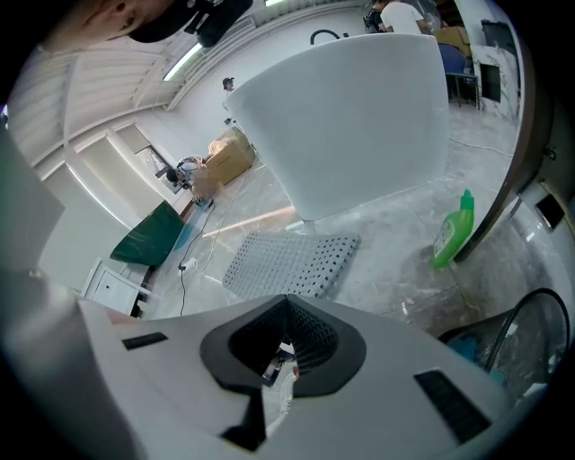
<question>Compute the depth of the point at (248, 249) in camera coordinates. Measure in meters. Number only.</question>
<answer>0.7</answer>
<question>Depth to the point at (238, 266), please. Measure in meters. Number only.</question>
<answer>0.7</answer>
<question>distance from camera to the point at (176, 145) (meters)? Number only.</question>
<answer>2.6</answer>
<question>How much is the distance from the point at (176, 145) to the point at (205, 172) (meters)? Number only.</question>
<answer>2.1</answer>
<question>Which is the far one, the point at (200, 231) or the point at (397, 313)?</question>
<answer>point at (200, 231)</answer>
